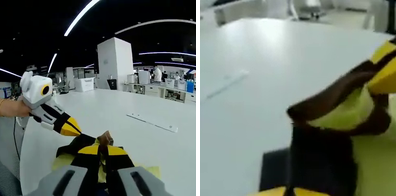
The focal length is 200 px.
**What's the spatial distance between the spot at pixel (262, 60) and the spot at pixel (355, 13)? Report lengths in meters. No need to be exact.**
4.3m

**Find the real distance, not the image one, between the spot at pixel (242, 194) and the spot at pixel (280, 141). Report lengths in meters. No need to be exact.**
0.1m

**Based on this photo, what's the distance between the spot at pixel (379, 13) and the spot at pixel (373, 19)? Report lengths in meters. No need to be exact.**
0.1m

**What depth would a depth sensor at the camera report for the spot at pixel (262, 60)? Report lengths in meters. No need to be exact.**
0.5m

